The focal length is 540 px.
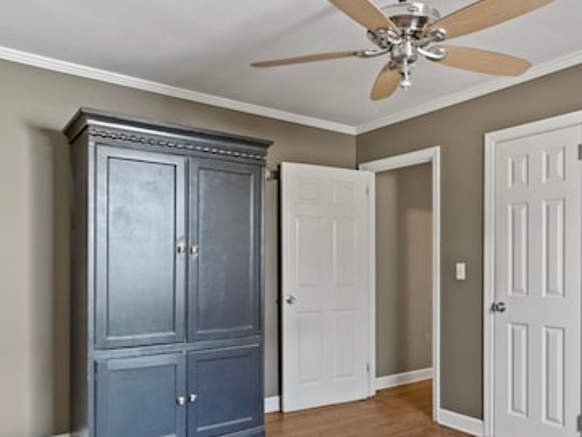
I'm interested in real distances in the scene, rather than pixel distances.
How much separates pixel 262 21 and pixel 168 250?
56.2 inches

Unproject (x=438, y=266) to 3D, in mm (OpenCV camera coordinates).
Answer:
(1136, 366, 3993)

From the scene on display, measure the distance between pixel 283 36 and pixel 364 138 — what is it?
2070 mm

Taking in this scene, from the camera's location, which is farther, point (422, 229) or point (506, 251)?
point (422, 229)

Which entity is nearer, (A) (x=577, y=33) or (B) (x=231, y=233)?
(A) (x=577, y=33)

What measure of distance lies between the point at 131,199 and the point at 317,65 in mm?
1414

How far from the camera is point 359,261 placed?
15.5 feet

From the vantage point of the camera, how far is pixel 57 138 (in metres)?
3.66

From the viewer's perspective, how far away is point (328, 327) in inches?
180

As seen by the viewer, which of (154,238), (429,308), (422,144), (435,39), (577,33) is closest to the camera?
(435,39)

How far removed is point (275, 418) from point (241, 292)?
1236 millimetres

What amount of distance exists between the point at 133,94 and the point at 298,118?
1378 millimetres

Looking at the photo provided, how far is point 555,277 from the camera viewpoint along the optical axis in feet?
10.3

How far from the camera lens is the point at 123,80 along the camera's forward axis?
390 centimetres

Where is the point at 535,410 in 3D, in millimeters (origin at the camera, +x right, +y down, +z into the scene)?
(1551, 1214, 3181)

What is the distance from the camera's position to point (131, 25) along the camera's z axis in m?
3.06

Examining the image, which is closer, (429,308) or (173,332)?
(173,332)

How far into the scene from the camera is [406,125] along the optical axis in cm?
445

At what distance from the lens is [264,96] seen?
13.8 ft

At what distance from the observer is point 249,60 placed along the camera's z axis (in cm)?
346

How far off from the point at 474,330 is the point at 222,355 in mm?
1760

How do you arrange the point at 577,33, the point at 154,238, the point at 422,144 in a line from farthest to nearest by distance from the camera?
1. the point at 422,144
2. the point at 154,238
3. the point at 577,33

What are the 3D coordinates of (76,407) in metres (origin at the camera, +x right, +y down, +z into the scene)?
(-1.29, 1.15, 3.39)
